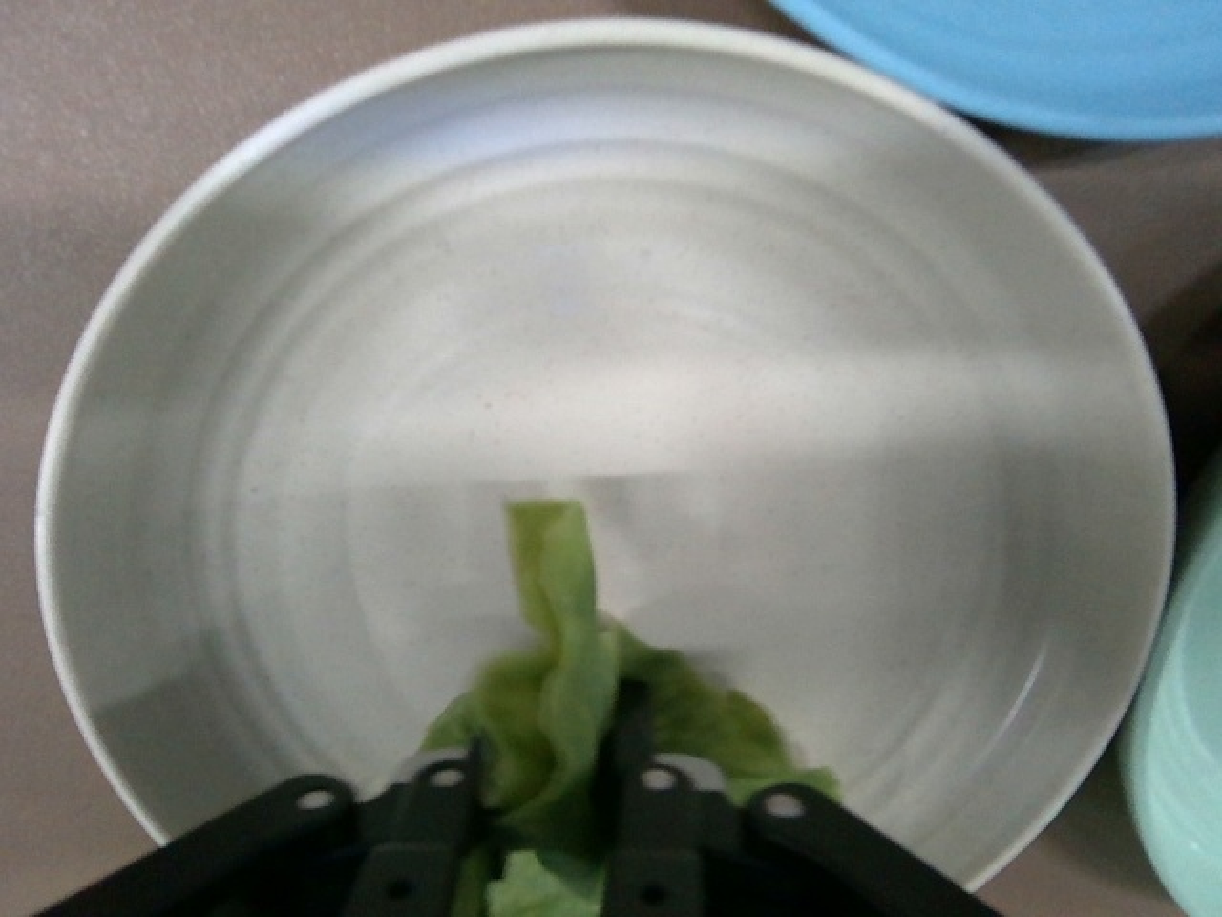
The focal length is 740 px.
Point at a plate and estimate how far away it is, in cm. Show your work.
Location: (384, 384)
Endpoints: (54, 407), (1170, 476)
Size in the image = √((1170 - 54)² + (476 - 407)²) = 1118 px
Actual size ≈ 18.8 cm
Depth = focal length · actual size / size in the image = 740 · 18.8 / 1118 = 12.4 cm
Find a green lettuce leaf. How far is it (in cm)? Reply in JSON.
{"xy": [564, 696], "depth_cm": 13.1}
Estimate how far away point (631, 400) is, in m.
0.136
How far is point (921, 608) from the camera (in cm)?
15.1
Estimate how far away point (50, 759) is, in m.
0.161
